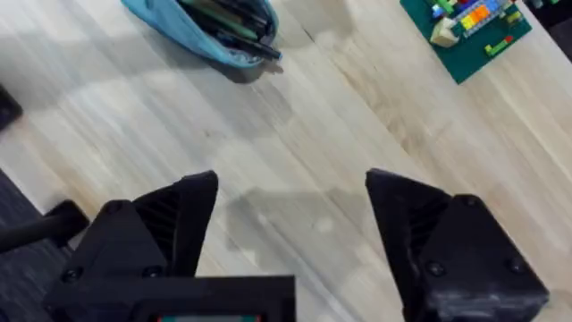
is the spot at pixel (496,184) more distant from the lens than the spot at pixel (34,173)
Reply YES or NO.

YES

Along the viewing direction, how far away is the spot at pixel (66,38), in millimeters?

The camera is 454 mm from the spot at pixel (66,38).

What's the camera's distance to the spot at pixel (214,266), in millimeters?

462 mm from the camera.

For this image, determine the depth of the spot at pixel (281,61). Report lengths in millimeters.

Maybe 484 mm.

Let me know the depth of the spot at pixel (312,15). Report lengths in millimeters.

Approximately 492 mm.

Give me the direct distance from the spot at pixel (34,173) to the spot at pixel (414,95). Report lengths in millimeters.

About 553 mm apart.

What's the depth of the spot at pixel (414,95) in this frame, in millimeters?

Roughly 504 mm from the viewpoint.

